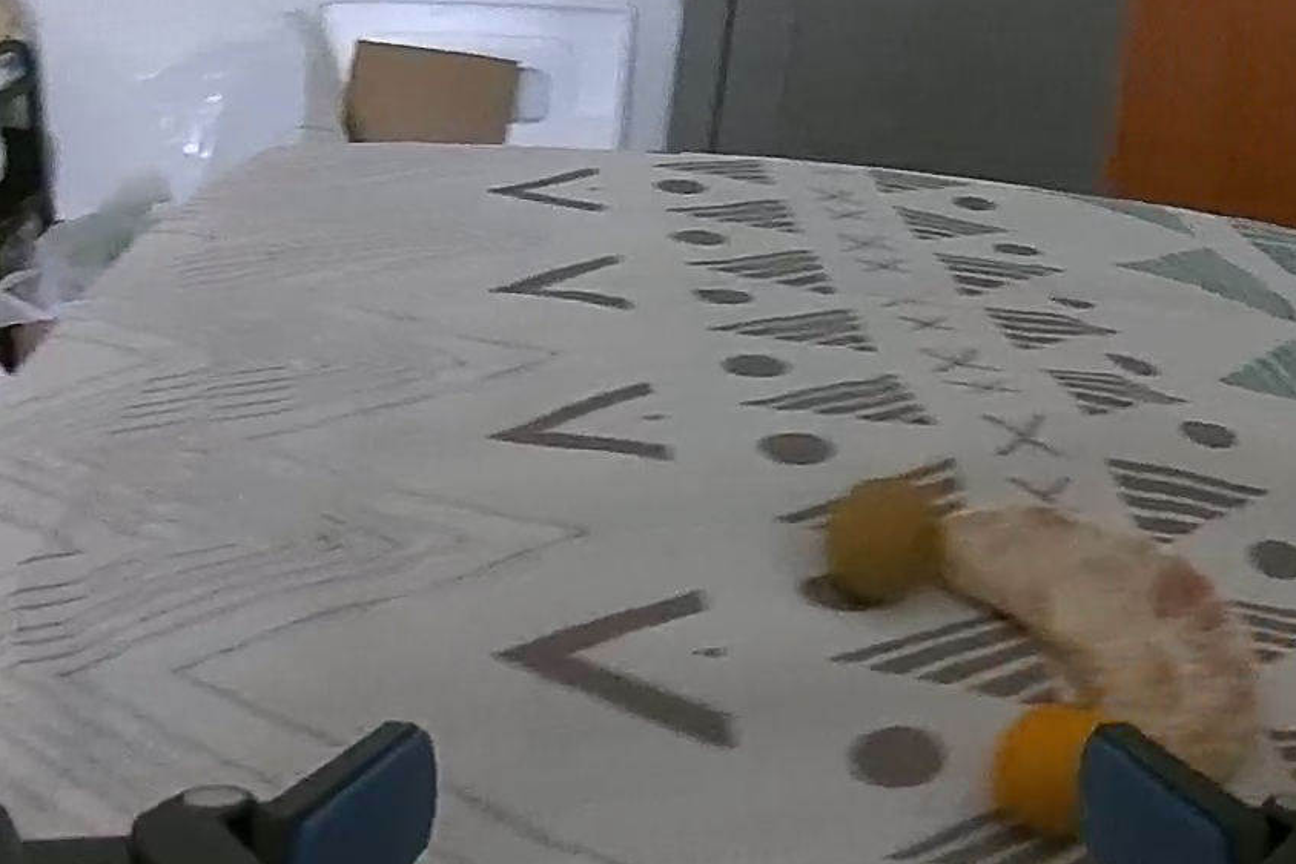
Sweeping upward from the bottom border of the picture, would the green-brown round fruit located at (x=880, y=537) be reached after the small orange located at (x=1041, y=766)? yes
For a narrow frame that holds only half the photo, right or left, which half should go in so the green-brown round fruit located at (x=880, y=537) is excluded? left
